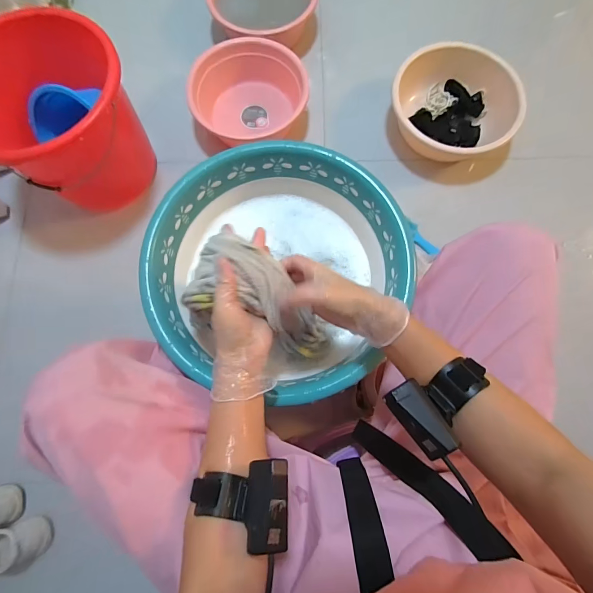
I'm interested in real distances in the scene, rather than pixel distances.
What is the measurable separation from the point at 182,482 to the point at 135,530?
51 mm

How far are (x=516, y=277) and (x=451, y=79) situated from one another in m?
0.781

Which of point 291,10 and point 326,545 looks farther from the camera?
point 291,10

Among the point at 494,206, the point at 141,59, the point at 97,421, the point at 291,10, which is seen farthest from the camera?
the point at 141,59

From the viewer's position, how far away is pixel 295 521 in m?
0.387

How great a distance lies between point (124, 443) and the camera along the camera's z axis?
31.8 cm

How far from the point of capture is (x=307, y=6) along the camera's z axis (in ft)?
3.130

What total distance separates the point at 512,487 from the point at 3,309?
1.065 meters

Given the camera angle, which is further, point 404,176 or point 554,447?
point 404,176

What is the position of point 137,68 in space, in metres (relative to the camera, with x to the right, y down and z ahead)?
(-0.527, -0.752, 1.137)

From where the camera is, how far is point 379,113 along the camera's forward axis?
3.012 feet

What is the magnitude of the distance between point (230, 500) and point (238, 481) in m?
0.017

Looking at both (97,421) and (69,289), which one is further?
(69,289)

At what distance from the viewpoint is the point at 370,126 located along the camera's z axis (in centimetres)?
92.6

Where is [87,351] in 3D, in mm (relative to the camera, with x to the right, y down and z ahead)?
(-213, 57, 351)

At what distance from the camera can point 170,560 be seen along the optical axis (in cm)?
32.0

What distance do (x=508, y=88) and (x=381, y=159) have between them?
0.355 meters

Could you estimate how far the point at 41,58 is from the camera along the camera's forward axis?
0.689 metres

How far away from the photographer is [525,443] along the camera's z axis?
280mm

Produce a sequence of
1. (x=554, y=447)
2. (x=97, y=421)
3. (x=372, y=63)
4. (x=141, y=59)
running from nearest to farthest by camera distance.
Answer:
1. (x=554, y=447)
2. (x=97, y=421)
3. (x=141, y=59)
4. (x=372, y=63)

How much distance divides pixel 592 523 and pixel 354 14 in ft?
7.478

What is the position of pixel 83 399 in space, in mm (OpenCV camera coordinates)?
(-193, 94, 312)

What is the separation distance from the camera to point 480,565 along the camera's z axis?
20.3 centimetres
